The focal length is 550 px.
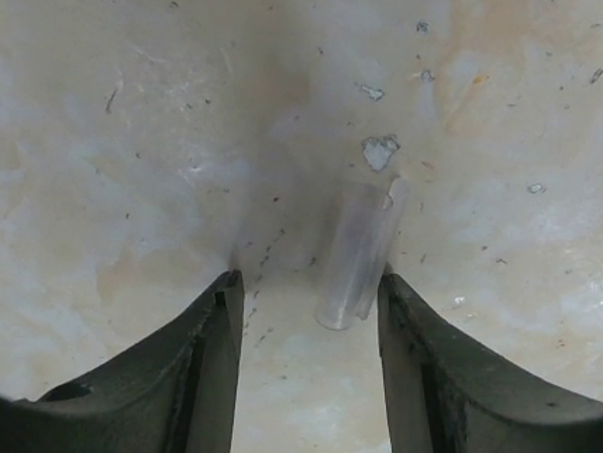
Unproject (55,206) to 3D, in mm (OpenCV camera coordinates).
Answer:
(-63, -5, 141)

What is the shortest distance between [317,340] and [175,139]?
0.242 ft

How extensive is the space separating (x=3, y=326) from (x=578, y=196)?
0.545 ft

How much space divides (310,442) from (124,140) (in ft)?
0.409

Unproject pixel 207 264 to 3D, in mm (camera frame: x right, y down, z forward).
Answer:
(-25, 10, 149)

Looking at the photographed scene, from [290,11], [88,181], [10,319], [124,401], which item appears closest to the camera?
[124,401]

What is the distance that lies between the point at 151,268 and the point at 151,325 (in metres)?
0.022

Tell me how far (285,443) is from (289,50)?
140 mm

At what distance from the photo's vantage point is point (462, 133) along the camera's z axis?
0.123 metres

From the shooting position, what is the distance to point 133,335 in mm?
167

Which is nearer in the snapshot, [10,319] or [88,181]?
[88,181]

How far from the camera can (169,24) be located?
112 millimetres

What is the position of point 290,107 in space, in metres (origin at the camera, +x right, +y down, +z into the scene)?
(-0.002, -0.026, 0.121)

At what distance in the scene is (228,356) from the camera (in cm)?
12.5

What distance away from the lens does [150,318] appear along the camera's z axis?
0.162 m

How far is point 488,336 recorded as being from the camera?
159 mm

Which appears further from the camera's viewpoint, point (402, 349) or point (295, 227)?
point (295, 227)

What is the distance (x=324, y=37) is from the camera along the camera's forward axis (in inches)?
4.41

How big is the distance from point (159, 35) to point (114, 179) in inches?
1.53

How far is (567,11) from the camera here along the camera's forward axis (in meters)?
0.106

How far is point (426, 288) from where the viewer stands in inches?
5.91

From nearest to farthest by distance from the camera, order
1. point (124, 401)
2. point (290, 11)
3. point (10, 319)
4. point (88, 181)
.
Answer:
point (124, 401) → point (290, 11) → point (88, 181) → point (10, 319)

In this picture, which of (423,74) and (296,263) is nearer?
(423,74)
